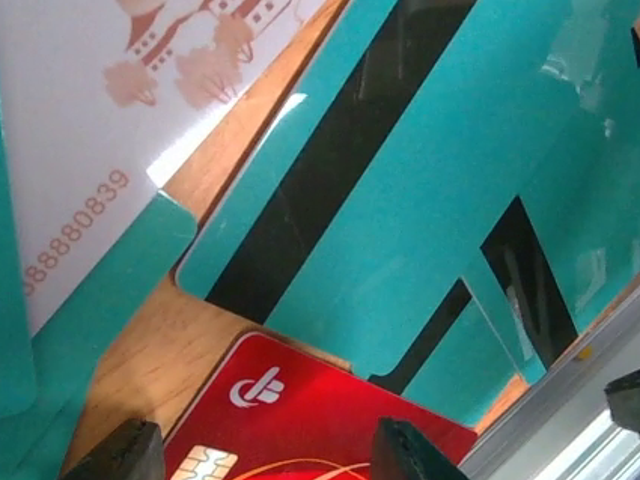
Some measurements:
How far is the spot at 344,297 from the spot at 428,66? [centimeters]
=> Somewhere around 4.0 cm.
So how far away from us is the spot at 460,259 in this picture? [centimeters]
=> Approximately 11.7 cm.
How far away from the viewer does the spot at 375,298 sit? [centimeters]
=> I'd estimate 10.8 cm.
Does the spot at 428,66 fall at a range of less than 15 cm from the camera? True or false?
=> true
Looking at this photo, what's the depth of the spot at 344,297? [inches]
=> It's 4.1 in away.
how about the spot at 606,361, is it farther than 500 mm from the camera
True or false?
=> false
